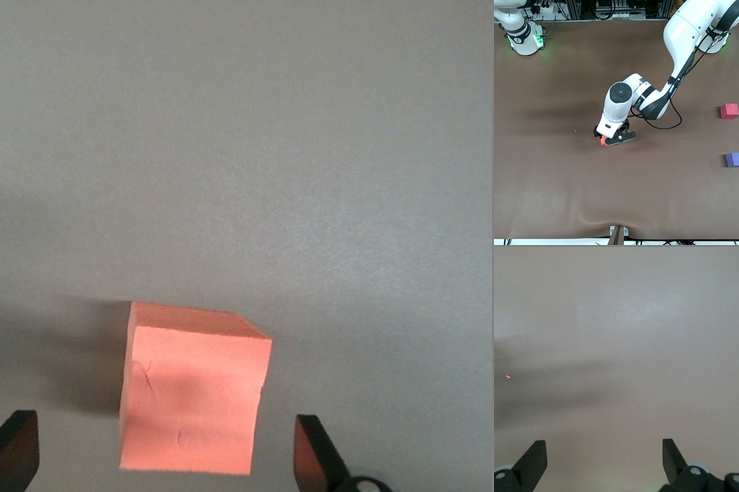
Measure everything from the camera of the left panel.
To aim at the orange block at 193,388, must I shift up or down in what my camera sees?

up

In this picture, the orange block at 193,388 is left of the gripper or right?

right

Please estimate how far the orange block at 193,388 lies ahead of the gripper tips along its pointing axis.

1.7 cm

